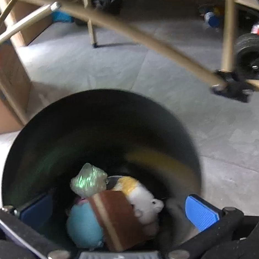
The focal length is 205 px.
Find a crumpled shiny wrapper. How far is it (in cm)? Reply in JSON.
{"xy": [88, 179], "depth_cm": 35.2}
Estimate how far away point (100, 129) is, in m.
0.313
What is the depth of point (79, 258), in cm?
5.5
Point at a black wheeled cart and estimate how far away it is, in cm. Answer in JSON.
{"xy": [256, 55], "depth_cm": 53.7}
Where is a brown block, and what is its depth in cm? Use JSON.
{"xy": [119, 219], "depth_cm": 30.7}
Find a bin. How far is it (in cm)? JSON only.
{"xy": [102, 128], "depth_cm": 31.0}
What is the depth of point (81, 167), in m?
0.373
